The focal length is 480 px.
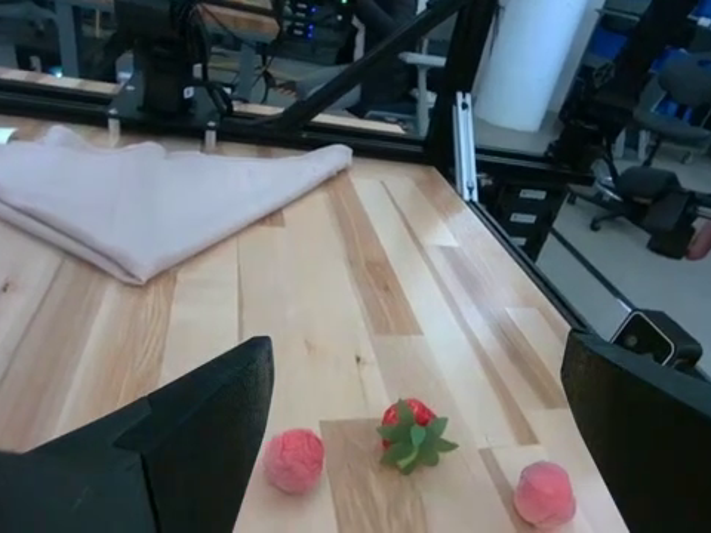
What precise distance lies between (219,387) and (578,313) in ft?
1.367

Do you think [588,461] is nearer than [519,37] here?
Yes

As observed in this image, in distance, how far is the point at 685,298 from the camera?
2510 millimetres

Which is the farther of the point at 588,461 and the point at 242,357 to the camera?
the point at 588,461

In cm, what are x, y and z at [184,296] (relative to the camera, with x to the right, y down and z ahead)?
(-12.0, 2.2, 34.1)

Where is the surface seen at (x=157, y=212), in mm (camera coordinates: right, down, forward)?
(-170, -46, 418)

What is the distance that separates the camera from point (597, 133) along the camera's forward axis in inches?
28.34

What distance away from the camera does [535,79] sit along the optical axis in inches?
178.52

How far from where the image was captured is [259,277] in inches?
14.90

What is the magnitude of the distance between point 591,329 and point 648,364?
0.363 meters

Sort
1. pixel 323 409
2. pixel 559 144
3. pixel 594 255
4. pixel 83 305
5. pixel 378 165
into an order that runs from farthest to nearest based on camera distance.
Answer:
pixel 594 255 → pixel 559 144 → pixel 378 165 → pixel 83 305 → pixel 323 409

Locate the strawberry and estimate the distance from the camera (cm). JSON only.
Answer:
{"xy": [409, 434], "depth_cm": 24.3}

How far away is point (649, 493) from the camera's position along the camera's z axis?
76 millimetres

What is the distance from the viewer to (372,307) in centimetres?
37.5

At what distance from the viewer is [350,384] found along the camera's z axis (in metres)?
0.300

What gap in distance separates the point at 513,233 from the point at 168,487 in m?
0.781

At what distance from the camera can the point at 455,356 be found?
34.3 cm

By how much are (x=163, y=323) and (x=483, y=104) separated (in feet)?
16.389
